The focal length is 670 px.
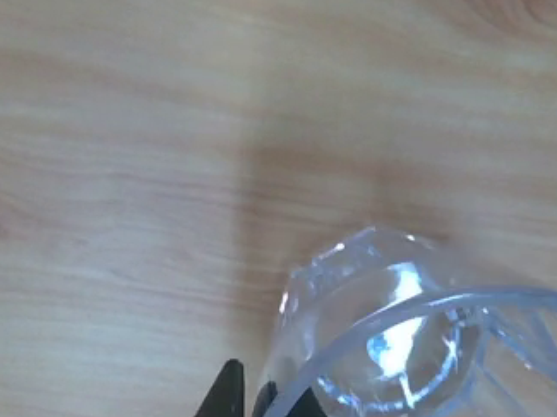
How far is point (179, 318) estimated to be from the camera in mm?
197

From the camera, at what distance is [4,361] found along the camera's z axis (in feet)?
0.650

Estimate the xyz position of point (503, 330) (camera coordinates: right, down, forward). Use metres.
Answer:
(0.067, 0.037, 0.198)

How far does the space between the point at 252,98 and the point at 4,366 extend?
11.0 cm

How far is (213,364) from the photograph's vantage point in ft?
0.654

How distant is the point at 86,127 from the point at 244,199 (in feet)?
0.157

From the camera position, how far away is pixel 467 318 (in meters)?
0.195

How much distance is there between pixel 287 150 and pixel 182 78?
0.034m

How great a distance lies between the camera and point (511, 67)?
18.8cm

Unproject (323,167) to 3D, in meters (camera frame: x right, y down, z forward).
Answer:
(0.012, -0.011, 0.191)

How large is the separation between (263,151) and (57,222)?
0.062 meters

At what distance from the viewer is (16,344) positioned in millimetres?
197

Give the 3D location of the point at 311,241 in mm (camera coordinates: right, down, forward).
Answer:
(9, 10, 194)

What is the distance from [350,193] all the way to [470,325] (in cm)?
5.3

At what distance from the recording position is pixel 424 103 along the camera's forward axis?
0.189 meters

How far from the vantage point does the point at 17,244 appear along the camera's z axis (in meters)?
0.193

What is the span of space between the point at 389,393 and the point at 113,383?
0.085 meters

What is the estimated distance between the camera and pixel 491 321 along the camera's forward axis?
19.7cm
